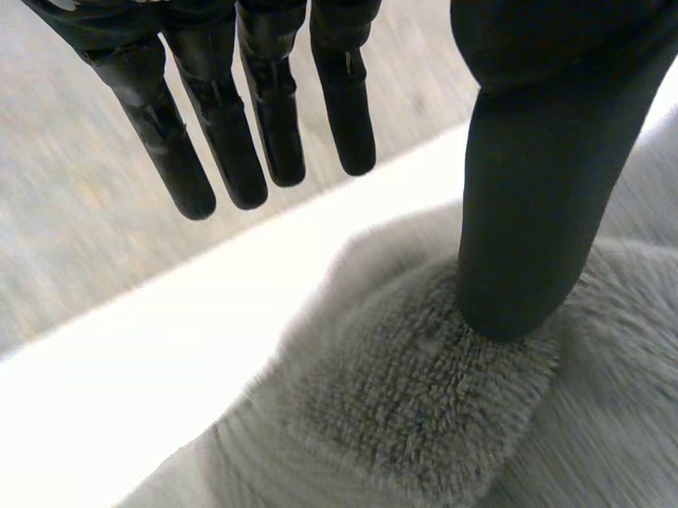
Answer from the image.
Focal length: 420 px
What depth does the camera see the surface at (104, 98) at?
0.552 meters
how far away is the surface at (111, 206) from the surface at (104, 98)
0.145 meters
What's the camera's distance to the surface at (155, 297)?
0.551 meters
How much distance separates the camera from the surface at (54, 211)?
0.559 meters
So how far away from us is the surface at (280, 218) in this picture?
0.644 meters
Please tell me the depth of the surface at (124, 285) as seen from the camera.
0.607 meters
